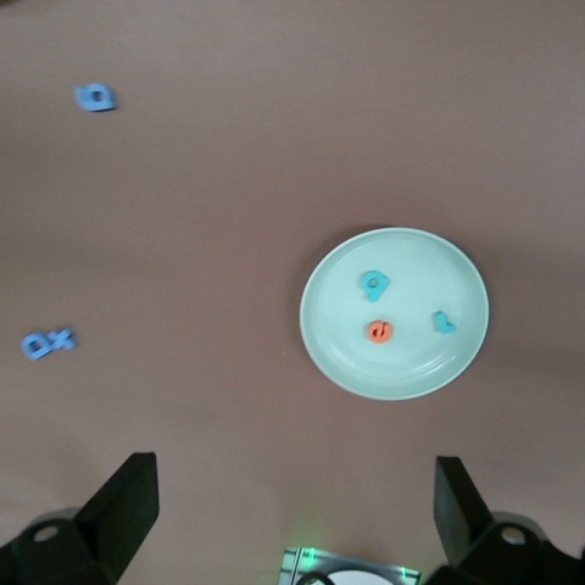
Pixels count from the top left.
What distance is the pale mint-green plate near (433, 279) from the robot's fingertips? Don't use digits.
three hundred sixty-eight millimetres

